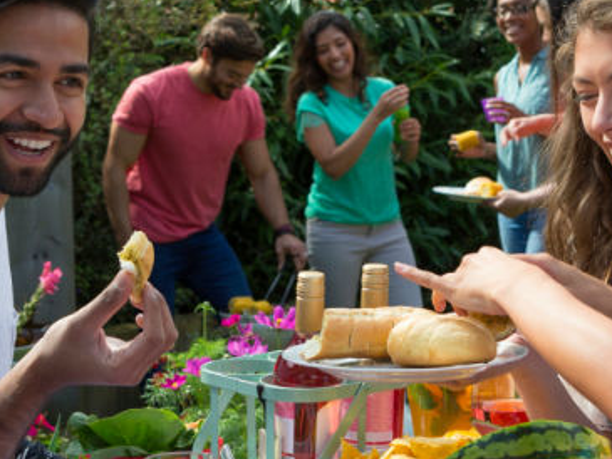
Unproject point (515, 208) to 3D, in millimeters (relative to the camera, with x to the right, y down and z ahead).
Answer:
(974, -97, 5882)

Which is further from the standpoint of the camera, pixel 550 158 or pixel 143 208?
pixel 143 208

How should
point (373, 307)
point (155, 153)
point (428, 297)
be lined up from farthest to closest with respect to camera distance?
1. point (428, 297)
2. point (155, 153)
3. point (373, 307)

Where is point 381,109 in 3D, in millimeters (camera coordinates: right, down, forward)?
(395, -626, 6626)

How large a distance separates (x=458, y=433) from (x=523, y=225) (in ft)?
13.4

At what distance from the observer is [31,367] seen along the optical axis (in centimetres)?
231

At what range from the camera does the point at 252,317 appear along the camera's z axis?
4.58 meters

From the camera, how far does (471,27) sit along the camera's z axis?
9.39 meters

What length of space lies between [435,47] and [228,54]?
3252 millimetres

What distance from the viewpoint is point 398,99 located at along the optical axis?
6.57 meters

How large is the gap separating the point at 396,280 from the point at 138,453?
13.0ft

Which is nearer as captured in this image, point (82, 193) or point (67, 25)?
point (67, 25)

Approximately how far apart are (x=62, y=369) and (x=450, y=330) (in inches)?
27.8

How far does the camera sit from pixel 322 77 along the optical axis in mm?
6884

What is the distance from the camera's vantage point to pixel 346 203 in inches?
267

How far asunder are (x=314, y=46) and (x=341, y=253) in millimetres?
1130

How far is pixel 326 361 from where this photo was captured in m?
2.25

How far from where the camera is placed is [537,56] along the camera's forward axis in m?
6.62

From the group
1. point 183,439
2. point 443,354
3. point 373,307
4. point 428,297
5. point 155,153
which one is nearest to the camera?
point 443,354

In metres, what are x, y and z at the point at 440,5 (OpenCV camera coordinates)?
(0.99, -1.66, 9.37)

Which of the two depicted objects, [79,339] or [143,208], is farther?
[143,208]

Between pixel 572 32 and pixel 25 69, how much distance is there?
4.07 ft

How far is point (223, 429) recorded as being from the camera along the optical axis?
3.09m
